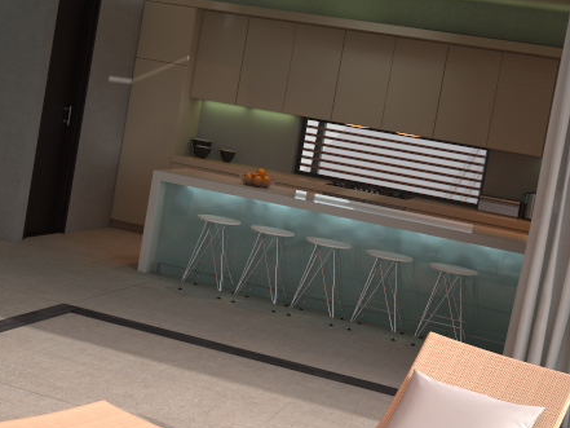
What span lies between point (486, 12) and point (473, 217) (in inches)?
83.7

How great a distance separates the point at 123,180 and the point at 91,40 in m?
1.77

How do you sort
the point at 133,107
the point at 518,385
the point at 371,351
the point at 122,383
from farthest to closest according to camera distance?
the point at 133,107 > the point at 371,351 > the point at 122,383 > the point at 518,385

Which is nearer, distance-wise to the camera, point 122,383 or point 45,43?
point 122,383

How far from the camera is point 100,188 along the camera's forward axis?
11910 millimetres

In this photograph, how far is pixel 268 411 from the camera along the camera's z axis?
650cm

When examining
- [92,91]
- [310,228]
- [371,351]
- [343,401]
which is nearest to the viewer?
[343,401]

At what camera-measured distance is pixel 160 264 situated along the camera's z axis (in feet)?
32.6

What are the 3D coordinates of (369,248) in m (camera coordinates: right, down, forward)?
(0.68, 0.28, 9.56)

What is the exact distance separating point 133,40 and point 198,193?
2.74m

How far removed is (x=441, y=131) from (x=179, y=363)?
511 centimetres

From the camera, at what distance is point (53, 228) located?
1130 cm

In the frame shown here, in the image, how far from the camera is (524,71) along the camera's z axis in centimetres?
1118

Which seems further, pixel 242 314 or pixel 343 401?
pixel 242 314

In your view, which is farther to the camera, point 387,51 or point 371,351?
point 387,51

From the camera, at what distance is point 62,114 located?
11.1 metres

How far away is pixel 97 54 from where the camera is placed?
11.2 meters

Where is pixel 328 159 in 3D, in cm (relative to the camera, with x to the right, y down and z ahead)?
(47, -59, 1234)

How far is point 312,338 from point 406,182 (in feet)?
12.9

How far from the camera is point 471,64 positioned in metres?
11.3

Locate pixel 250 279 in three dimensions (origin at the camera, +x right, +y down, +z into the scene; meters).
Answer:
(-0.29, 0.53, 9.34)

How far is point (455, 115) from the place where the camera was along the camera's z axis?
1139 cm

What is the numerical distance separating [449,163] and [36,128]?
4291 millimetres
